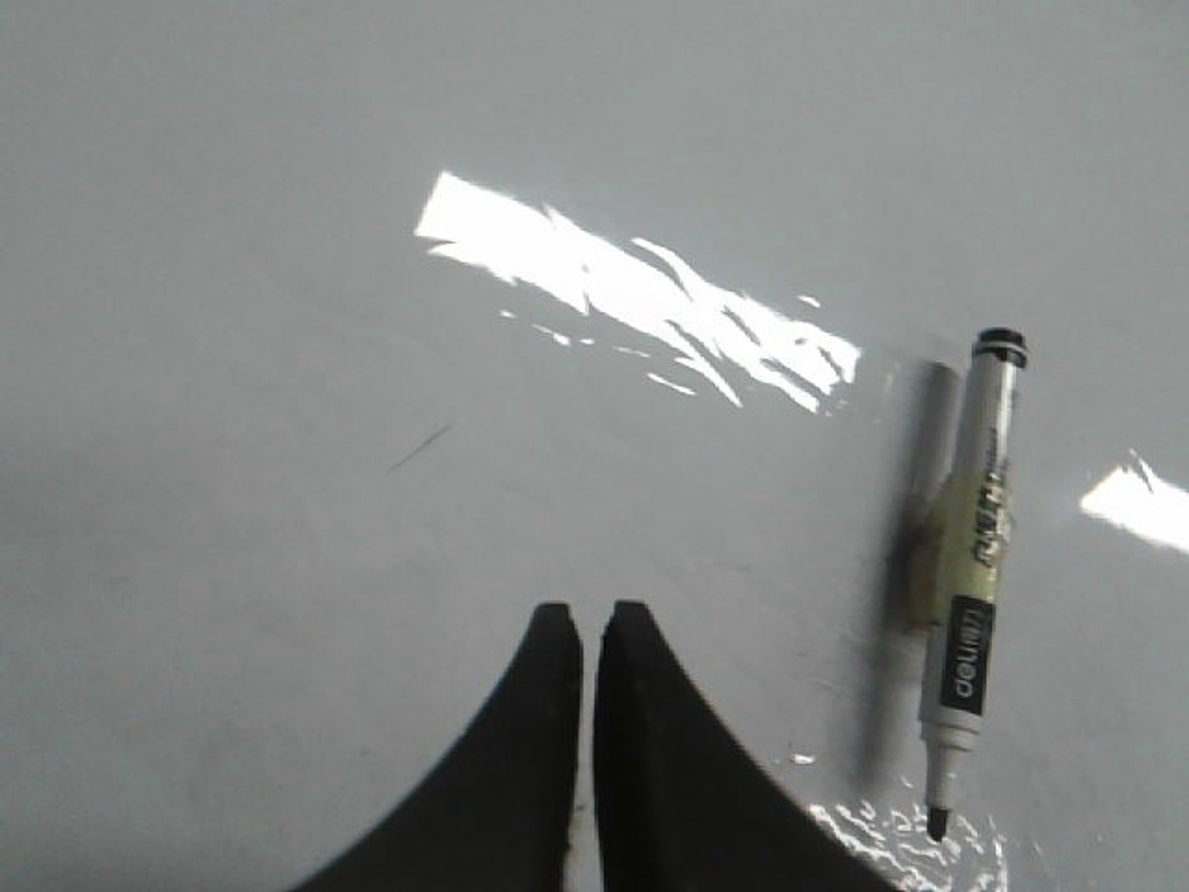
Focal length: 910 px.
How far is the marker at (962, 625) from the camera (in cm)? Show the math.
True size ≈ 13.5 cm
Endpoints: (940, 837), (994, 329)
Size in pixels = √((994 − 940)² + (837 − 329)²) = 511 px
Distance = focal length × true size ÷ size in pixels = 910 × 13.5 ÷ 511 = 24.0 cm
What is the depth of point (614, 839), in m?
0.10
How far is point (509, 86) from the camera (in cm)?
24.1
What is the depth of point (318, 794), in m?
0.19
